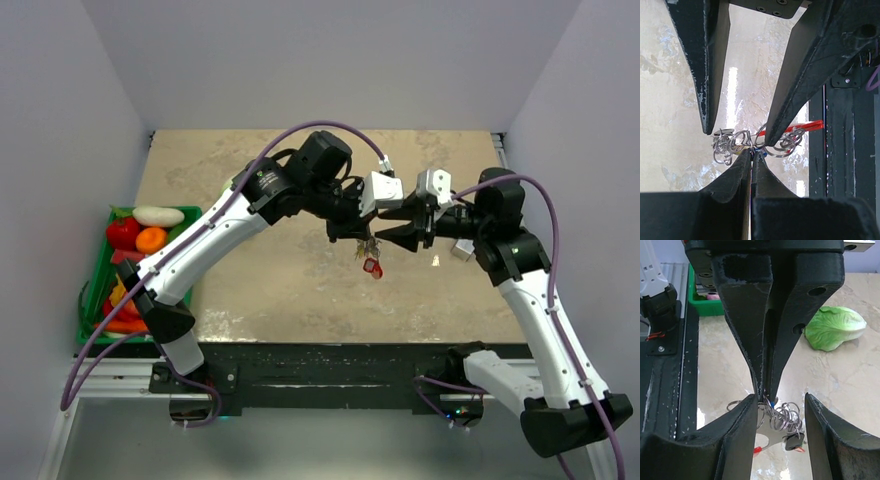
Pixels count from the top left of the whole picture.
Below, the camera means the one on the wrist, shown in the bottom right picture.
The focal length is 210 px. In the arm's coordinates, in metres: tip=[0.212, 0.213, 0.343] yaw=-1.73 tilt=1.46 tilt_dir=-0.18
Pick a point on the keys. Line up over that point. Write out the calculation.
Keys: pixel (774, 437)
Spot straight below the gripper: (773, 423)
Offset right in the image ≈ 0.004 m
Offset up in the image ≈ -0.003 m
Image right, in the arm's axes = (cos(yaw), sin(yaw)) = (cos(-1.73), sin(-1.73)) = (-0.159, -0.987)
Image up, in the arm's axes = (-sin(yaw), cos(yaw)) = (0.987, -0.159)
Move = offset right × image right + offset up × image up = 0.004 × (-0.159, -0.987) + (-0.003) × (0.987, -0.159) = (-0.004, -0.003) m
Target = tip + move = (0.212, 0.213) + (-0.004, -0.003) = (0.208, 0.210) m
Distance to move = √((-0.004)² + (-0.003)²) = 0.005 m
Already lined up (within 0.02 m)? 0.005 < 0.02, so yes
